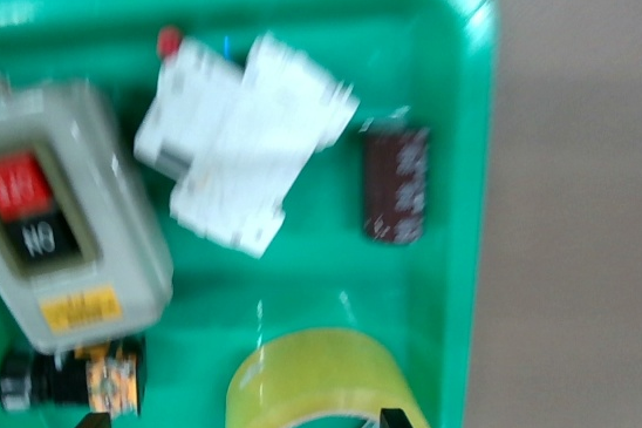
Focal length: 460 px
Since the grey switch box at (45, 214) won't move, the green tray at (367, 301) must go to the left in the image to meet it.
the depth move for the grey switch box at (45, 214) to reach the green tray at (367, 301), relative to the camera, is farther
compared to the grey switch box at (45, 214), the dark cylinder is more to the right in this shot.
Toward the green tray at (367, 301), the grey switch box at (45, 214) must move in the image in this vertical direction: down.
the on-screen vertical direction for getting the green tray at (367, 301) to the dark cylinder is up
